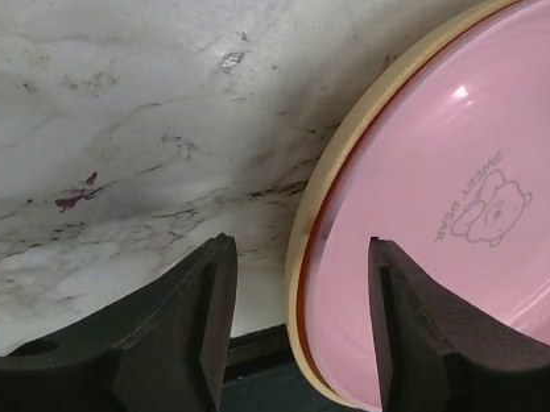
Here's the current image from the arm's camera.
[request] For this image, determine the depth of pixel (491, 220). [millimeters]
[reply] about 226 mm
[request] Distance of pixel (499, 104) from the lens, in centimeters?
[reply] about 19.3 cm
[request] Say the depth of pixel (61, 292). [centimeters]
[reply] about 16.9 cm
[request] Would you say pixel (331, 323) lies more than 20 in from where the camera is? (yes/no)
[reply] no
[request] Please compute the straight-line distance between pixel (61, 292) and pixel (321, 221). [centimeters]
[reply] about 8.4 cm
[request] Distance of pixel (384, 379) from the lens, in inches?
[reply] about 4.8 in
